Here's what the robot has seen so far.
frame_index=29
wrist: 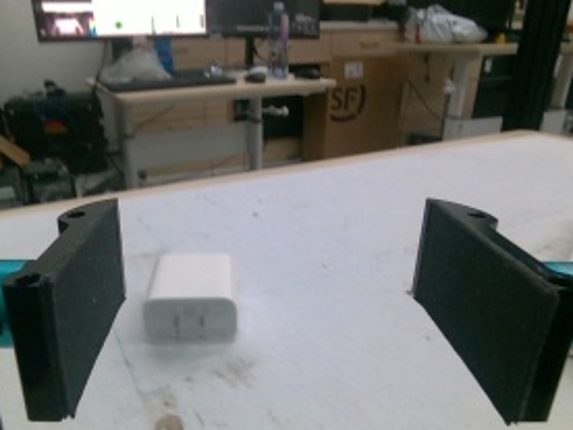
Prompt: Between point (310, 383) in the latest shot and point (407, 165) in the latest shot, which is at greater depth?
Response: Point (407, 165) in the latest shot.

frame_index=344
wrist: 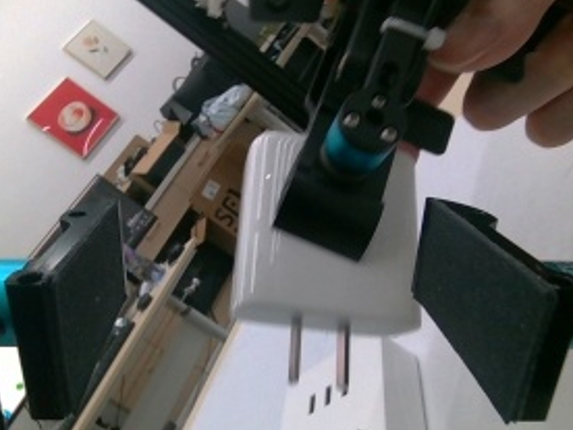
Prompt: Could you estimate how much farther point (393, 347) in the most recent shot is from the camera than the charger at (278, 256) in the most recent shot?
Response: Approx. 14.7 centimetres.

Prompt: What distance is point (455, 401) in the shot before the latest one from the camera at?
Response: Approx. 20.3 centimetres.

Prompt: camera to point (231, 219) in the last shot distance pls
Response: Approx. 258.0 centimetres.

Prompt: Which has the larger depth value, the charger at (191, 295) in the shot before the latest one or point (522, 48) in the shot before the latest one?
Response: Point (522, 48) in the shot before the latest one.

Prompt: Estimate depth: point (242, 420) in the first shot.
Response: Approx. 18.5 centimetres.

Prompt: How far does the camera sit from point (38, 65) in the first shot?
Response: Approx. 257.2 centimetres.

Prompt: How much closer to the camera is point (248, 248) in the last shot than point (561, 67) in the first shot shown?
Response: 239.0 centimetres.

